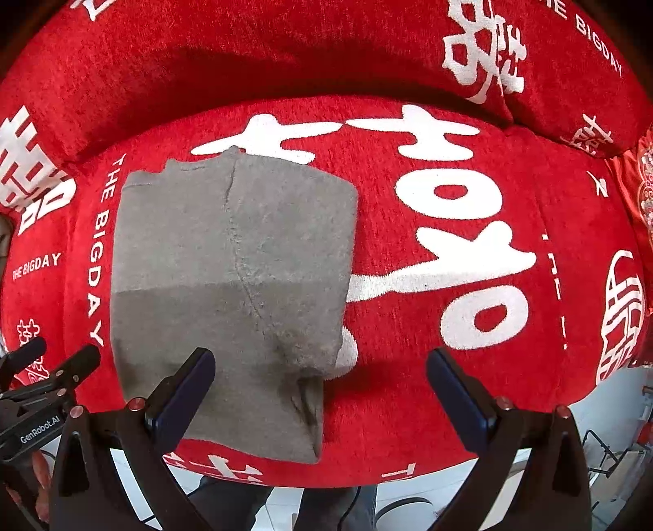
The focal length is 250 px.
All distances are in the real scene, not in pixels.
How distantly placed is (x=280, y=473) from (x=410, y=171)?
1.112ft

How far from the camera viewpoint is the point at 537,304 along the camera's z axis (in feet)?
0.677

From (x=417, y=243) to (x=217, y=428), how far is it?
0.789 feet

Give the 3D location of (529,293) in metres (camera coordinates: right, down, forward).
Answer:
(0.224, 0.020, 0.209)

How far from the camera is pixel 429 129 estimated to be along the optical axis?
0.820 ft

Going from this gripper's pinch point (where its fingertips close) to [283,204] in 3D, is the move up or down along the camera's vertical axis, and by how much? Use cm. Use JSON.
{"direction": "up", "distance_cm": 9.4}

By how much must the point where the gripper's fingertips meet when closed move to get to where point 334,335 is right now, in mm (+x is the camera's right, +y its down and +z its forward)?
(7, 8, 53)

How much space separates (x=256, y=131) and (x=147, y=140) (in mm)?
188

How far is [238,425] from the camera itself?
0.168 meters

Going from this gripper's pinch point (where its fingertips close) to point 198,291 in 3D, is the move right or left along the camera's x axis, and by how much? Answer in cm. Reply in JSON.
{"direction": "left", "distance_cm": 10.2}

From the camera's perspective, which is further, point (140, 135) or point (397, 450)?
point (140, 135)

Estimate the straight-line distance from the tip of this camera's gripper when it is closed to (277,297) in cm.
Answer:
6.9

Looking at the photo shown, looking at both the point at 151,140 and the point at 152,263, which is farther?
the point at 151,140

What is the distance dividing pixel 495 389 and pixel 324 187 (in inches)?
10.14

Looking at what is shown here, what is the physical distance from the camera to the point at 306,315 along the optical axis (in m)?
0.182

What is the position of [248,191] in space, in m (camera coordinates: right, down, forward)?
(-0.064, -0.071, 0.201)

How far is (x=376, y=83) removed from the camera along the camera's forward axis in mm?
241

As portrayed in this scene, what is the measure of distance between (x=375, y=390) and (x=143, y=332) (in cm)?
21.3

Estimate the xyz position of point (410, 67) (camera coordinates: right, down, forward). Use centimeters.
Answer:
(10.1, -24.3, 20.8)

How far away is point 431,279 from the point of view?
0.709 feet

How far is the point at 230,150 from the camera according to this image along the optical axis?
222 millimetres

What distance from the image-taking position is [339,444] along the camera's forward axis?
0.195 meters

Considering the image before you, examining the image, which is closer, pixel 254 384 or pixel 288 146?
pixel 254 384

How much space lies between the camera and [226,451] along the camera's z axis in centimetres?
19.2

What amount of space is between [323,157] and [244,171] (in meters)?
0.085
